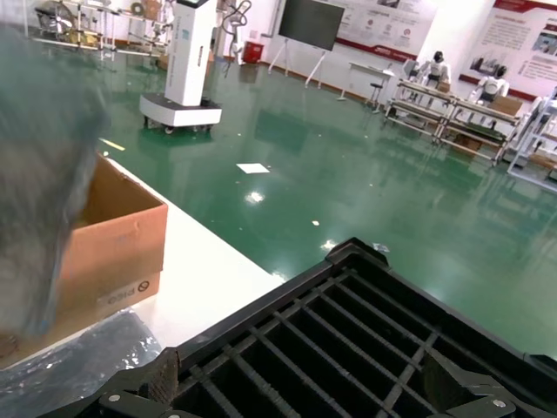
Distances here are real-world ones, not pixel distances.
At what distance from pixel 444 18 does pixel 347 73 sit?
2143 millimetres

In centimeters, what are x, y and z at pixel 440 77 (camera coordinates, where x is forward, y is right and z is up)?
(614.4, 292.1, 242.1)

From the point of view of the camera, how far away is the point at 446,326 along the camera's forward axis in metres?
0.452

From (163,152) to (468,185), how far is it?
3.963m

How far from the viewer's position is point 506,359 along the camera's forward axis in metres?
0.412

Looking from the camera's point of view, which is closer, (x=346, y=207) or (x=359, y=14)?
(x=346, y=207)

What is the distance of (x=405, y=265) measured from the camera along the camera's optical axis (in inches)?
91.50

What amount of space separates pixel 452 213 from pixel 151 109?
3.136m

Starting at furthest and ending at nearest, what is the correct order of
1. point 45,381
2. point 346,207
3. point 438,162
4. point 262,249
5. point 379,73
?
point 379,73, point 438,162, point 346,207, point 262,249, point 45,381

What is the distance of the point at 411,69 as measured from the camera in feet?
22.098

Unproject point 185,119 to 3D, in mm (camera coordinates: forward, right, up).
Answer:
(3247, -902, 872)

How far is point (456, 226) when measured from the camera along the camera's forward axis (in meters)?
3.195

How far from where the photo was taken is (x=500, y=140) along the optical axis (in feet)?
18.874

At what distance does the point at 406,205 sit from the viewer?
3.319 meters

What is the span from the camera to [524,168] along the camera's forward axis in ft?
19.538

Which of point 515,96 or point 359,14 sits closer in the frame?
point 515,96

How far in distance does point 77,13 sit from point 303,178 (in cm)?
442.1

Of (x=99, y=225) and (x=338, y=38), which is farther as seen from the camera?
(x=338, y=38)

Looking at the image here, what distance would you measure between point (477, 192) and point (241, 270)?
4.628 metres

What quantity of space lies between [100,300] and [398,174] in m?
4.115

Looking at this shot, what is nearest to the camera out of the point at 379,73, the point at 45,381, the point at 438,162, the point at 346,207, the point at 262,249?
the point at 45,381

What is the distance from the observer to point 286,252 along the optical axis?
2.092 metres

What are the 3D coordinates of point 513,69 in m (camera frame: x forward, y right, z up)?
(5.870, 4.076, 2.473)
